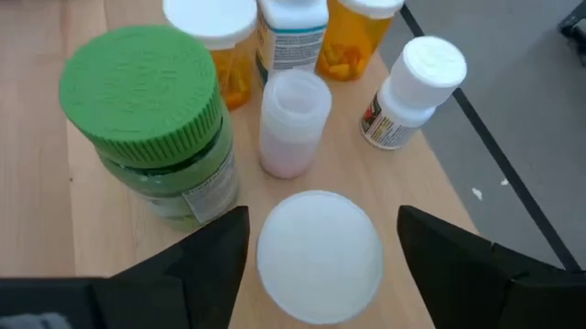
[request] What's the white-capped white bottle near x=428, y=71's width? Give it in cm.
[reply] 3.4
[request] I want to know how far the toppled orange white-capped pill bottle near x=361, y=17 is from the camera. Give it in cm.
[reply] 17.6
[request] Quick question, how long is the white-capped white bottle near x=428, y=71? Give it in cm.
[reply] 7.5
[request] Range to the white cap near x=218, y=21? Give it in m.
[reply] 0.145
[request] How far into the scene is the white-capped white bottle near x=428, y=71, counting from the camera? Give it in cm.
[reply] 15.7
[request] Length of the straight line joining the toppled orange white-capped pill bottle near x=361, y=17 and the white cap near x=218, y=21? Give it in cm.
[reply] 8.5
